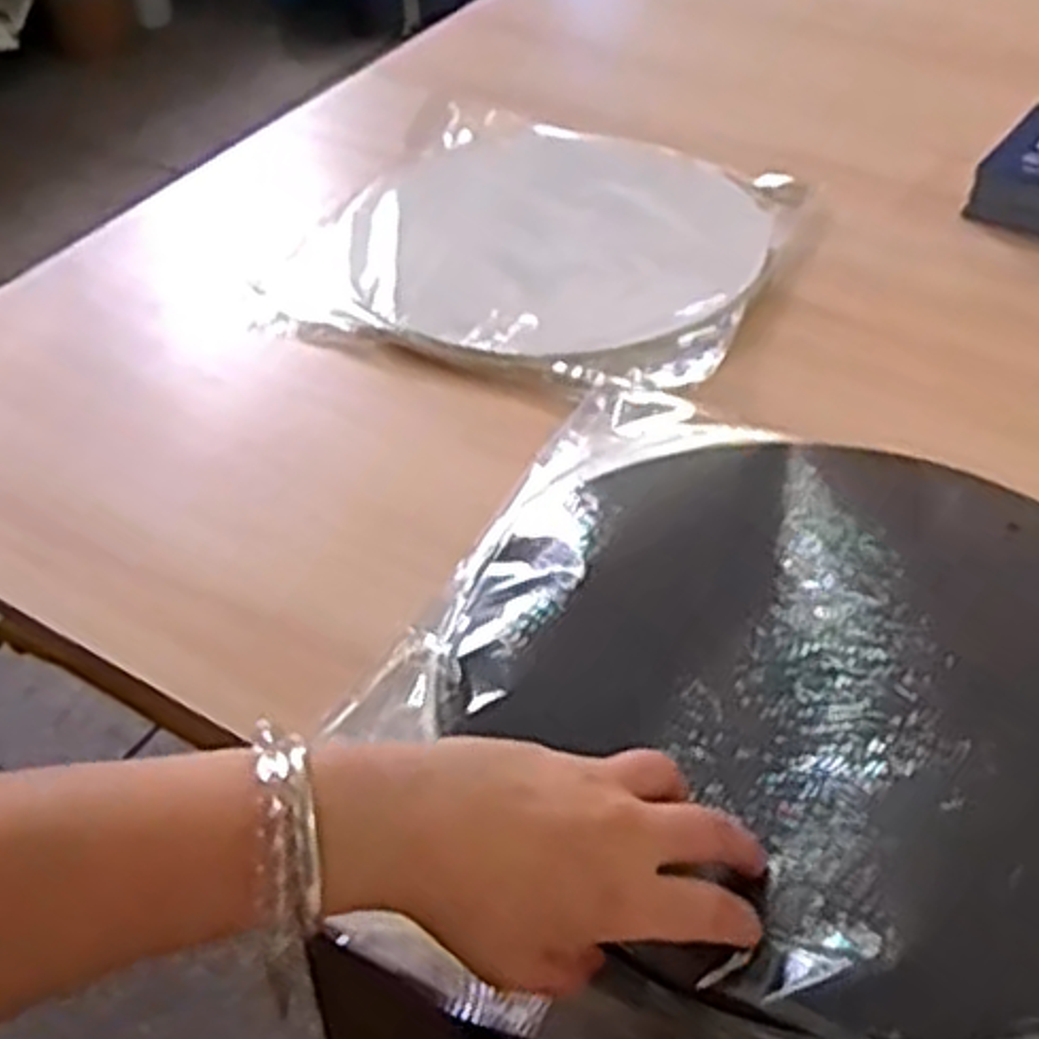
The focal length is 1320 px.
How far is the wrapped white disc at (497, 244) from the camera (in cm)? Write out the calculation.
Edge pixels: (257, 307), (800, 185)
True span ~ 40.1 cm
Span in pixels = sqrt((800 - 257)**2 + (307 - 185)**2) = 557 px
Distance from the camera = focal length * true span / span in pixels = 1320 * 40.1 / 557 = 95.0 cm
